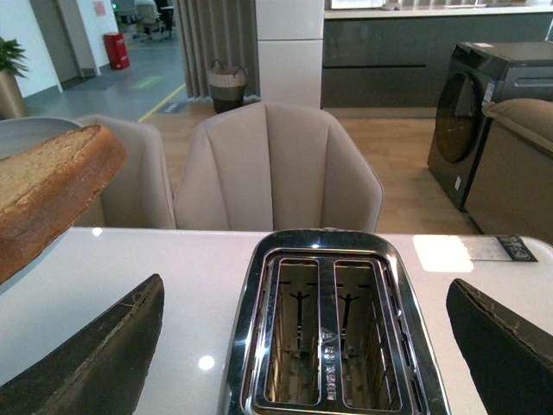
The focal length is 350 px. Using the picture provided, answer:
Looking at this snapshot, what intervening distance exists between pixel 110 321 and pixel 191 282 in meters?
0.543

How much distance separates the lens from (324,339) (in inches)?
10.39

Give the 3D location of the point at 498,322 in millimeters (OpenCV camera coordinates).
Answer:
(52, 26, 79)

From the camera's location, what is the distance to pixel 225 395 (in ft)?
0.752

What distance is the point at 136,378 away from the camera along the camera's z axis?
0.275 ft

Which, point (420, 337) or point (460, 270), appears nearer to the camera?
point (420, 337)

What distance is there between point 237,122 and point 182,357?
556 millimetres

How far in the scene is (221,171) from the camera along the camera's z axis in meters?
0.845

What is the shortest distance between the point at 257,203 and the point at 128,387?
2.706ft

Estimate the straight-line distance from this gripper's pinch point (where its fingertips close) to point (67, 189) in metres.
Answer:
0.114

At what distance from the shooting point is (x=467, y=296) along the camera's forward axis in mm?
91

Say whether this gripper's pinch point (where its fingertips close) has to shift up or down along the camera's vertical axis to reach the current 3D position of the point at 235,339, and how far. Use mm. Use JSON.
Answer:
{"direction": "down", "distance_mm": 77}

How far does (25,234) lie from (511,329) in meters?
0.161

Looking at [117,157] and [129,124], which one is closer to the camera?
[117,157]

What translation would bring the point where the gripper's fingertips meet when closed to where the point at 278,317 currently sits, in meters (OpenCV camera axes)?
(-0.006, 0.078, 0.222)

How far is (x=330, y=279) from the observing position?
32.0 cm

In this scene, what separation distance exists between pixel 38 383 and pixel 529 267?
2.429 feet

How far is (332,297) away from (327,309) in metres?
0.015

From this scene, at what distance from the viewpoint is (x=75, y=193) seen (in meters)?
0.150

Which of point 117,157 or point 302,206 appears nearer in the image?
point 117,157

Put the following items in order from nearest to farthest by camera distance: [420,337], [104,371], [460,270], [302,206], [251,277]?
[104,371] < [420,337] < [251,277] < [460,270] < [302,206]

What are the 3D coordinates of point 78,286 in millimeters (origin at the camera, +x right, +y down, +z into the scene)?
(-345, 132, 594)

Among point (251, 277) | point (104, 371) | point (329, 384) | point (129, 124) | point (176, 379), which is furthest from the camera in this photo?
point (129, 124)

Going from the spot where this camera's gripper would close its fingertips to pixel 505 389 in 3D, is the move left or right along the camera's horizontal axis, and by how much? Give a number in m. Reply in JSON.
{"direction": "right", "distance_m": 0.045}

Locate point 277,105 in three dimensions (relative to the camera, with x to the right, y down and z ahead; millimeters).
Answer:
(3, -267, 876)

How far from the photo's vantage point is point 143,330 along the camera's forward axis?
0.086 metres

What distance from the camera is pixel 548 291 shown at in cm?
56.0
